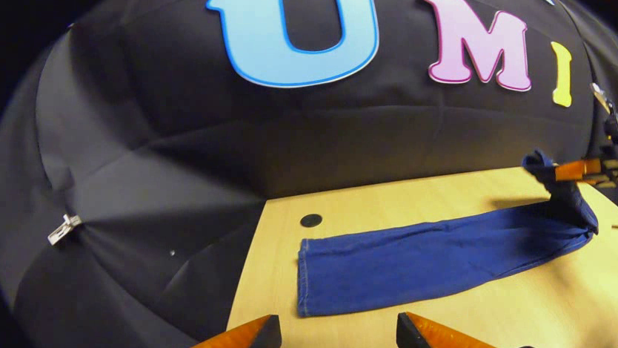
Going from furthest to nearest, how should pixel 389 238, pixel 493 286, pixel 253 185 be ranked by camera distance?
pixel 253 185 → pixel 389 238 → pixel 493 286

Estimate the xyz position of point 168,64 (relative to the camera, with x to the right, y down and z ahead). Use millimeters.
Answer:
(-326, -300, 421)

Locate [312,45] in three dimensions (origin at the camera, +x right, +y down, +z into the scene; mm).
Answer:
(-2, -298, 419)

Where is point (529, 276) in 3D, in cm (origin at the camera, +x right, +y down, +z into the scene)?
(39.2, 18.7, 24.5)

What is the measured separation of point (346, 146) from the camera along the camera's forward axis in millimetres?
566

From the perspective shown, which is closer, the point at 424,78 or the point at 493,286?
the point at 493,286

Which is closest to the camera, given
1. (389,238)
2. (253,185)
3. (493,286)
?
(493,286)

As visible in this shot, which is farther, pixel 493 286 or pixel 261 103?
pixel 261 103

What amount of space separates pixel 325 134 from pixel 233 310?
0.459 metres

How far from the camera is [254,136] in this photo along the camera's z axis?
1.759ft

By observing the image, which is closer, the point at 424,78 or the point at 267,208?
the point at 424,78

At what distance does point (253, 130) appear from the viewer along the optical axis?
1.730 feet

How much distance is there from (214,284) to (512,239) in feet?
2.422

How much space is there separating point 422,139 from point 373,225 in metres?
0.278

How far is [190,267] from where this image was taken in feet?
1.911

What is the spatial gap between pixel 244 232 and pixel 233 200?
12.9 cm

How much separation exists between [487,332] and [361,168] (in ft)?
1.676

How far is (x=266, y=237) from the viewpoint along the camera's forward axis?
1.794 ft

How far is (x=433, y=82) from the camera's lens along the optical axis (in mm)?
460

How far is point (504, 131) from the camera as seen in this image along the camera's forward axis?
1.700 ft

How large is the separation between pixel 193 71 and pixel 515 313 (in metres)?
0.793

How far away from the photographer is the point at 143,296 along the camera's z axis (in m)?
0.388

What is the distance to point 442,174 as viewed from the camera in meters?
0.623
